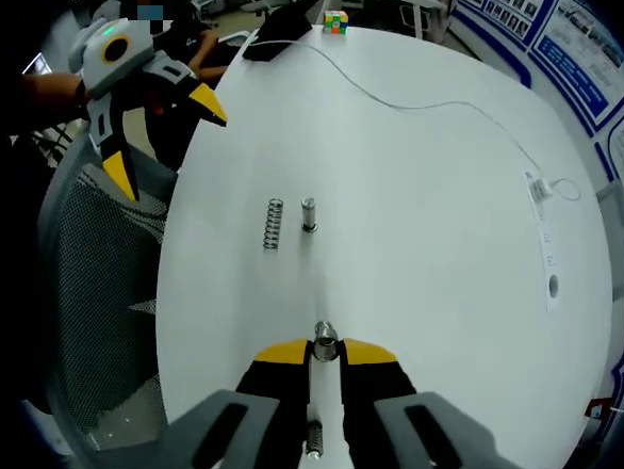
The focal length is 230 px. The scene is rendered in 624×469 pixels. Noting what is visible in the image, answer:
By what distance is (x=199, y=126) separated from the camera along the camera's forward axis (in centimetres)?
29.6

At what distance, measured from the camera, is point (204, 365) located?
0.645 ft

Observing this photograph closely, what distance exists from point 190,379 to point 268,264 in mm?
170

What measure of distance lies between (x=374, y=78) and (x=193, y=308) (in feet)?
1.47

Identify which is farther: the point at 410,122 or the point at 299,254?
the point at 410,122

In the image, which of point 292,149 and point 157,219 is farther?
point 157,219

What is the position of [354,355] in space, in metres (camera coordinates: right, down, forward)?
(0.017, 0.051, 0.084)

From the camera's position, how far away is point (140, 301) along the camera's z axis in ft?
1.17

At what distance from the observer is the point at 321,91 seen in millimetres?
310

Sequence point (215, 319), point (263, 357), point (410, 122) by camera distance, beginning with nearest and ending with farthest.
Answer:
point (263, 357)
point (215, 319)
point (410, 122)

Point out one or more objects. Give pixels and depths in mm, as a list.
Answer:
- loose spring [272, 225]: 234 mm

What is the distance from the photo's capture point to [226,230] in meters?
0.24

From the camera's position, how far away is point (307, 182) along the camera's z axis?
0.841 feet

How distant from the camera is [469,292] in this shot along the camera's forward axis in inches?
8.36

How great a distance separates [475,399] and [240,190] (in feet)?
1.31

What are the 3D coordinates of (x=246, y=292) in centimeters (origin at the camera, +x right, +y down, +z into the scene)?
(-6.8, 6.0, 22.1)

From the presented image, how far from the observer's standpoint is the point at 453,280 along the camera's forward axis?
0.22m

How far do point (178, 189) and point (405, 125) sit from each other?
0.33 metres
